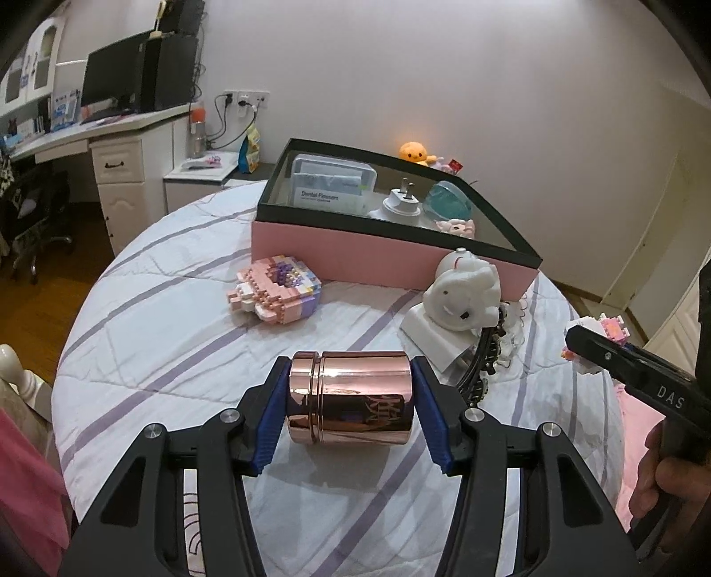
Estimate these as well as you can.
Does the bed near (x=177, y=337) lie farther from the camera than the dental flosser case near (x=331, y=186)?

no

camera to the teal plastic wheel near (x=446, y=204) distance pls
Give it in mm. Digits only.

354

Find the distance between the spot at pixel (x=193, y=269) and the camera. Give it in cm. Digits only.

19.2

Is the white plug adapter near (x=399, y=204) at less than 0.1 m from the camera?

no

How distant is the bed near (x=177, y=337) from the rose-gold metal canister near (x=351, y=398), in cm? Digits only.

11.7

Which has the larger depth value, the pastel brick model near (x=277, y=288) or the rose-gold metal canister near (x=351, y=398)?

pastel brick model

